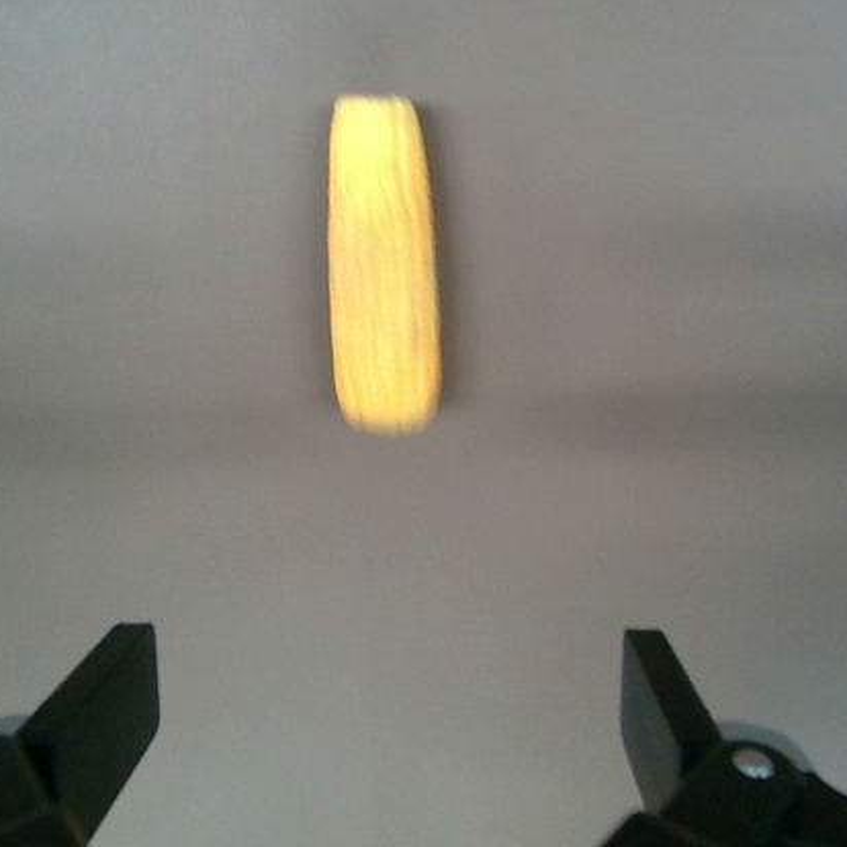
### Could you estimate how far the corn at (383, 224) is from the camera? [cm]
35.2

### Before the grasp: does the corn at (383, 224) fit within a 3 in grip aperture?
yes

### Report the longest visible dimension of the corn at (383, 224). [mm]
155

